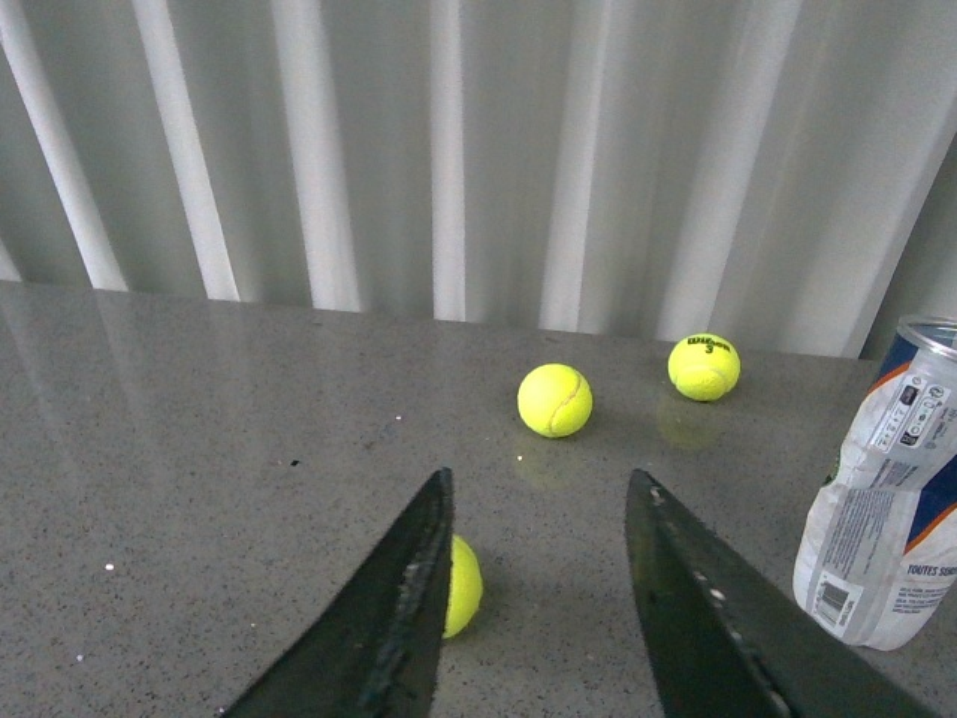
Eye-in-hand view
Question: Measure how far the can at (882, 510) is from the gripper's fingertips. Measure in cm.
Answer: About 31cm.

